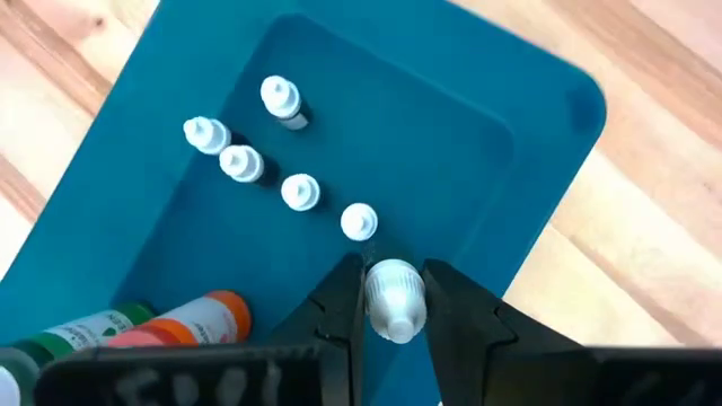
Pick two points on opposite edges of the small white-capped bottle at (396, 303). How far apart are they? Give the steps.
Real size ≈ 2.2 cm
Edges: (394, 258), (398, 343)
Size in the image = √((398 − 394)² + (343 − 258)²) = 85 px
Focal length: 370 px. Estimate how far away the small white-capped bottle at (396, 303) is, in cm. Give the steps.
Distance = focal length × real size ÷ size in the image = 370 × 2.2 ÷ 85 = 9.6 cm
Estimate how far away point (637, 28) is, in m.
0.201
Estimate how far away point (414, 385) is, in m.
0.206
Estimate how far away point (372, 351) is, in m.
0.209
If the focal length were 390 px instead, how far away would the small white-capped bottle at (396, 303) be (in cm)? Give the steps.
Distance = focal length × real size ÷ size in the image = 390 × 2.2 ÷ 85 = 10.1 cm
